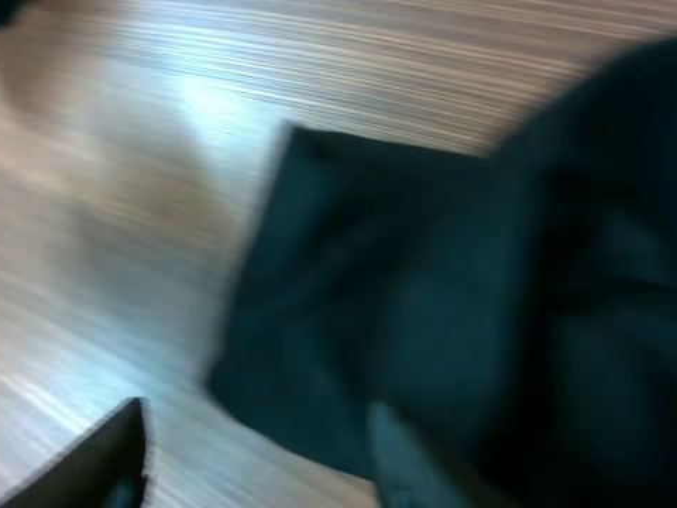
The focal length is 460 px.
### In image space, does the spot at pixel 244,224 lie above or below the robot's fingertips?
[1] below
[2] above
[2]

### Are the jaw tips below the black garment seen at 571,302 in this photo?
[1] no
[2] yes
[2]

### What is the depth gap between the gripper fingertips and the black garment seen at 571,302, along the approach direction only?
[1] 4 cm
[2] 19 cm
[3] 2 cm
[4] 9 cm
[4]

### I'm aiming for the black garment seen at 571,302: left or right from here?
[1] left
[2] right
[2]

